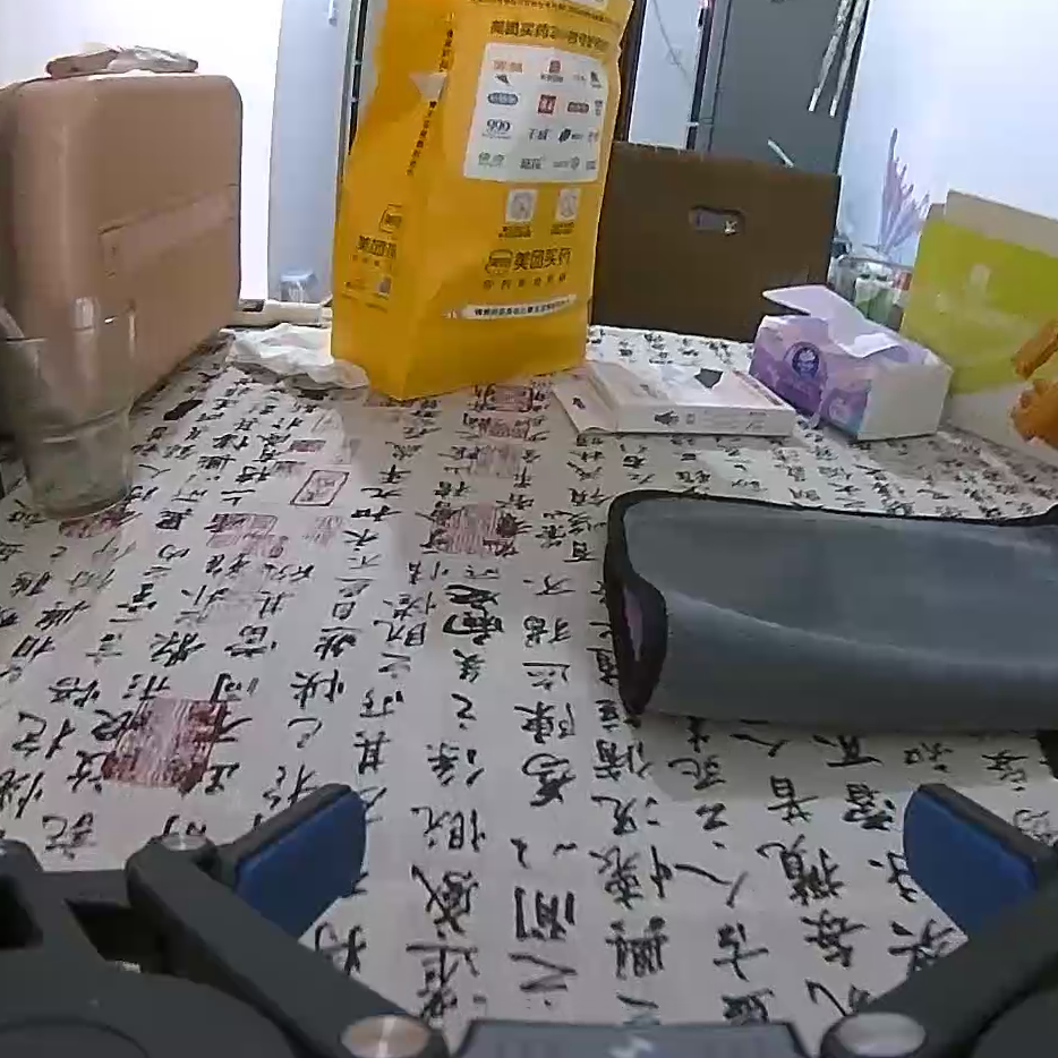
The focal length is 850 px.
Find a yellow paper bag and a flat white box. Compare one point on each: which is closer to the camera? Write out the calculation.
Yellow paper bag: pixel (478, 193), depth ≈ 49.2 cm
Flat white box: pixel (676, 402), depth ≈ 55.2 cm
Compare the depths: 49.2 < 55.2
Closer: yellow paper bag
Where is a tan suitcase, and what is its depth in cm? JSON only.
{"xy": [110, 215], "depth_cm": 39.8}
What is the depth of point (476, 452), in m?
0.497
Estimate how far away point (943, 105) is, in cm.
193.9
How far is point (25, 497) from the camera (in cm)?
38.2
